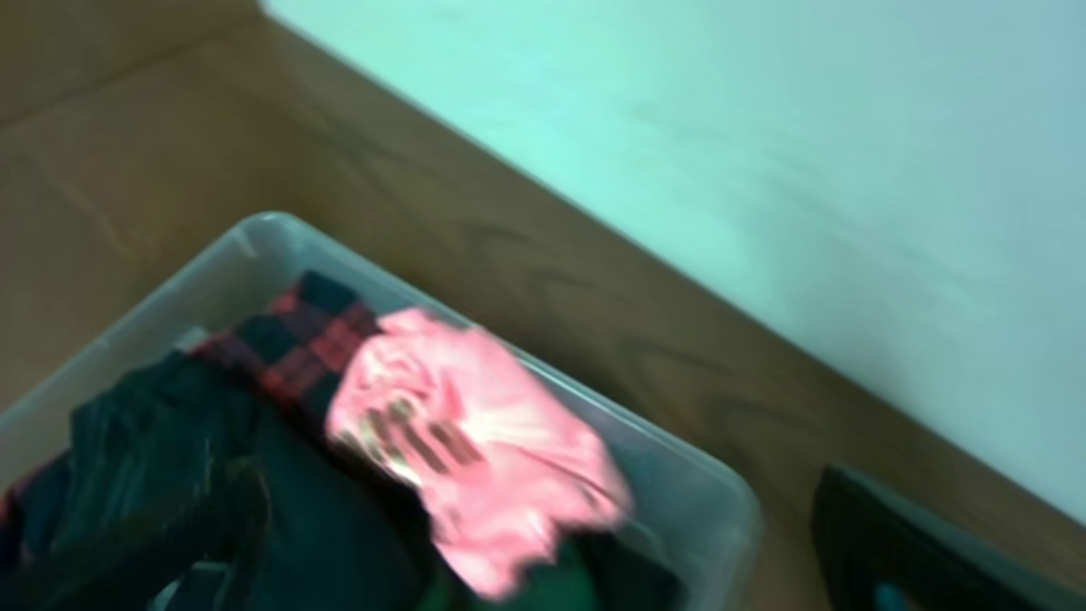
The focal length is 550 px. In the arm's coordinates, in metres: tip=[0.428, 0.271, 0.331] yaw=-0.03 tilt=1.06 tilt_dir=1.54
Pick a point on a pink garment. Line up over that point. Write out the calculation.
Pink garment: pixel (447, 413)
Where the gripper would land: below the picture
Error right in the picture: about -0.056 m
Error up in the picture: about 0.118 m
Picture right, in the arm's axes = (cos(yaw), sin(yaw)) = (cos(-0.03), sin(-0.03)) = (1.000, -0.030)
Picture up, in the arm's axes = (-sin(yaw), cos(yaw)) = (0.030, 1.000)
Move = error right * picture right + error up * picture up = -0.056 * (1.000, -0.030) + 0.118 * (0.030, 1.000) = (-0.052, 0.120) m
New position = tip + move = (0.428, 0.271) + (-0.052, 0.120) = (0.376, 0.391) m
Length of the move = sqrt((-0.052)^2 + 0.120^2) = 0.131 m
Lined up before the move (within 0.02 m)? 0.131 >= 0.02, so no
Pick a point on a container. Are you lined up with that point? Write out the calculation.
Container: pixel (696, 525)
Where the gripper would land: below the picture
Error right in the picture: about 0.098 m
Error up in the picture: about 0.061 m
Picture right, in the arm's axes = (cos(yaw), sin(yaw)) = (cos(-0.03), sin(-0.03)) = (1.000, -0.030)
Picture up, in the arm's axes = (-sin(yaw), cos(yaw)) = (0.030, 1.000)
Move = error right * picture right + error up * picture up = 0.098 * (1.000, -0.030) + 0.061 * (0.030, 1.000) = (0.100, 0.058) m
New position = tip + move = (0.428, 0.271) + (0.100, 0.058) = (0.528, 0.329) m
Length of the move = sqrt(0.100^2 + 0.058^2) = 0.116 m
Lined up (within 0.02 m)? 0.116 >= 0.02, so no
